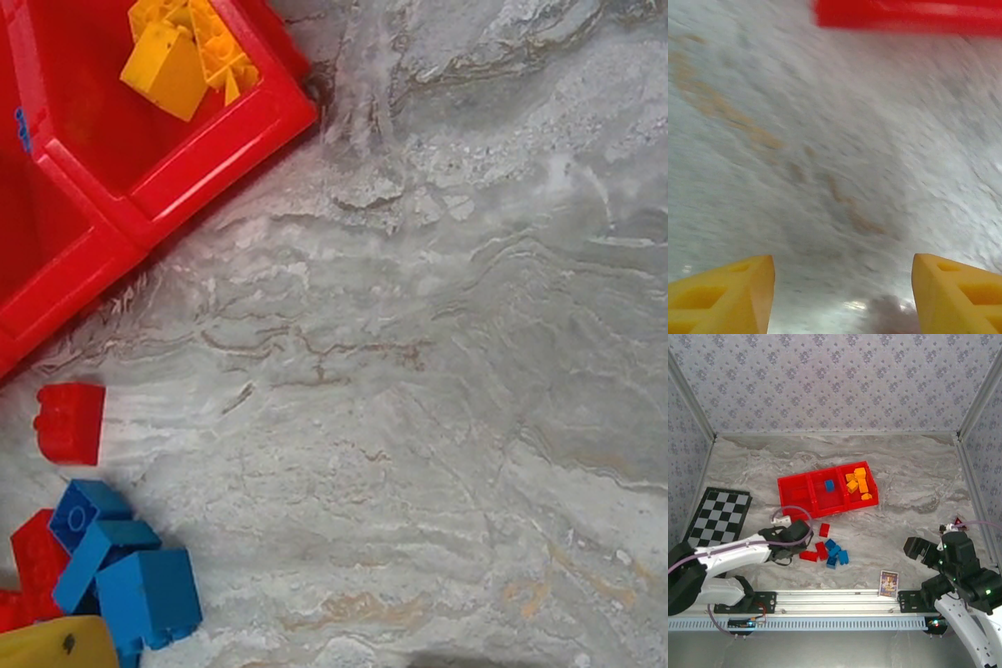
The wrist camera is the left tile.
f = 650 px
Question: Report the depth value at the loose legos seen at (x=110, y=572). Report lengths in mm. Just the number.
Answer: 313

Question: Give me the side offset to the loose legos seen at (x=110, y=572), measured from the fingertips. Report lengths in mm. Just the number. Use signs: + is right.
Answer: -155

